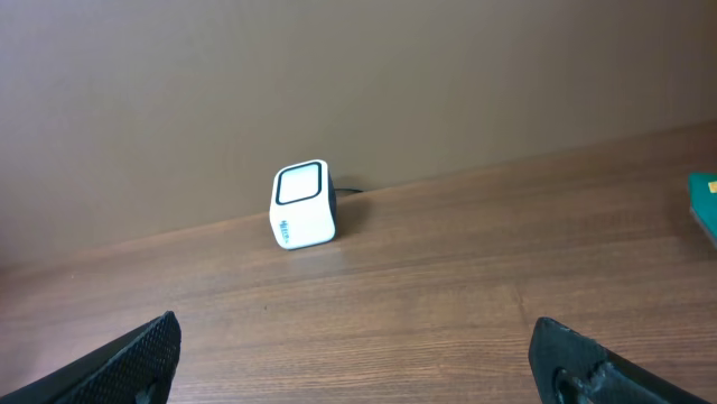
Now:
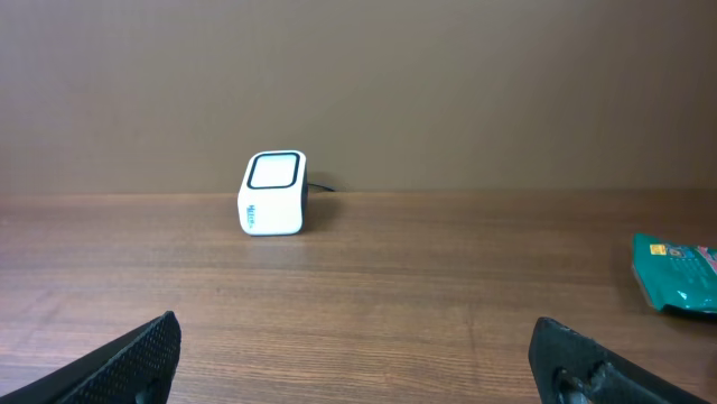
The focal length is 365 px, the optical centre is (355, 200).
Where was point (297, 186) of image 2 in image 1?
[323, 194]
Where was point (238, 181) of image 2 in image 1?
[267, 199]
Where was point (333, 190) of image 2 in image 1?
[361, 190]
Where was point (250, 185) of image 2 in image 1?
[279, 202]
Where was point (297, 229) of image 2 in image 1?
[331, 236]
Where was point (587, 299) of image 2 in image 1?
[644, 254]
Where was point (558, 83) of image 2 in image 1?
[572, 34]
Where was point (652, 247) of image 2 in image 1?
[711, 185]
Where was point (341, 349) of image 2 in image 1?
[391, 347]
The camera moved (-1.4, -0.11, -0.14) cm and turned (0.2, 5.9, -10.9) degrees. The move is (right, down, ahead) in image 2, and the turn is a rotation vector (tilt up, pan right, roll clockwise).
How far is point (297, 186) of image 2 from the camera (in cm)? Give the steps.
In image 1: (323, 194)
Lens distortion: small
Corrected for the turn = (323, 194) rotated by (-0.2, -5.9, 10.9) degrees = (287, 186)
Shift in x = 287 − 297 = -10 px
Pixels from centre = 287 − 355 = -68 px
Depth = (focal length × move right − pixels from centre × move ahead) ÷ shift = (365 × (-1.4) − (-68) × (-0.14)) ÷ (-10) = (-511 − 9.52) ÷ (-10) = -520.52 ÷ (-10) = 52.1 cm
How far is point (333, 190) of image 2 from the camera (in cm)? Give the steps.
In image 1: (361, 190)
Lens distortion: small
Corrected for the turn = (361, 190) rotated by (-0.2, -5.9, 10.9) degrees = (325, 189)
Shift in x = 325 − 333 = -8 px, too small to triangulate
Depth ≈ 65.2 cm
